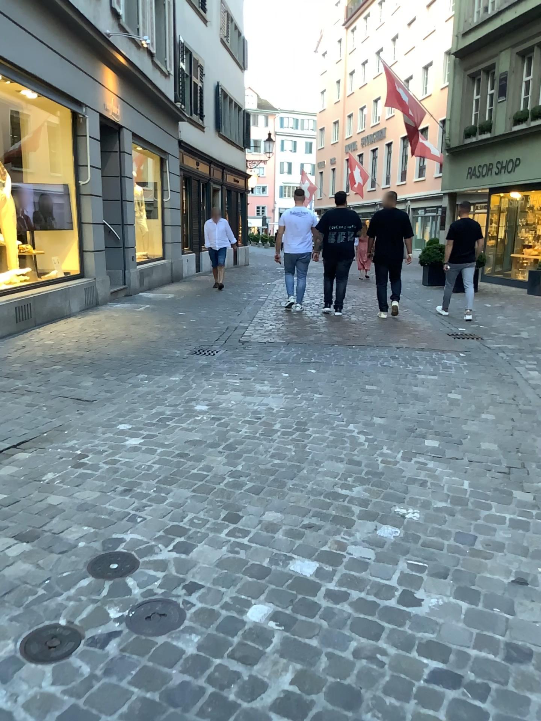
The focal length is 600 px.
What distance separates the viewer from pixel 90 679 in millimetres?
1629

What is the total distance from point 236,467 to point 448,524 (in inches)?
42.6

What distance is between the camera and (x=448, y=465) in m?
3.21

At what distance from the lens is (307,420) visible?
385 centimetres

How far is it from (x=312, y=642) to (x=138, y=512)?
1059mm

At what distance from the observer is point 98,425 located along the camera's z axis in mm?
3715

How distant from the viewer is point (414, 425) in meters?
3.83

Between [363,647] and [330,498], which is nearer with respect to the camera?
[363,647]

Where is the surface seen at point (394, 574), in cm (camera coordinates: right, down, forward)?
(45, 80, 216)

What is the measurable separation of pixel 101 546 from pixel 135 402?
76.5 inches

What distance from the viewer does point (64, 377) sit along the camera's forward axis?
486 centimetres

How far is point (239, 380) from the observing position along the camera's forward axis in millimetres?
4734

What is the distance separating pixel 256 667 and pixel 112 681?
0.39 meters

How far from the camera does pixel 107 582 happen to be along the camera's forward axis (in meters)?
2.06

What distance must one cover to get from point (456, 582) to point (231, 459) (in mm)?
1407

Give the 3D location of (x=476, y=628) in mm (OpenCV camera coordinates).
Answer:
(652, 868, 1888)

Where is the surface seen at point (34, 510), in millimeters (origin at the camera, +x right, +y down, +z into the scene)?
(-1019, 680, 2592)

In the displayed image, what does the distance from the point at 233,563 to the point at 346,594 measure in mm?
428

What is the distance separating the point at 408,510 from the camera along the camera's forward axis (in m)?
2.67
